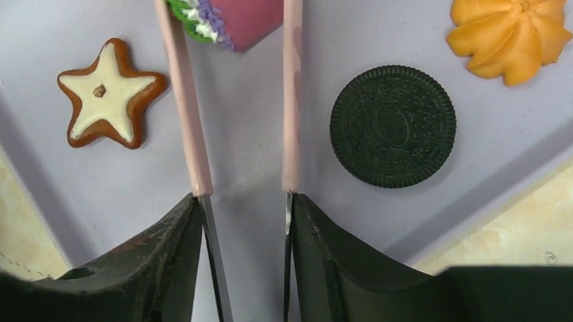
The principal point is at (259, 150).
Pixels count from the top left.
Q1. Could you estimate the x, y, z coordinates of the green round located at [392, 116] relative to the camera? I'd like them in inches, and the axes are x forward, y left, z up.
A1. (5.5, -2.0, 0.5)

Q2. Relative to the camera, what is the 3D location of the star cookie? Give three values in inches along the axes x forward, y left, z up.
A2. (6.3, 2.5, 1.0)

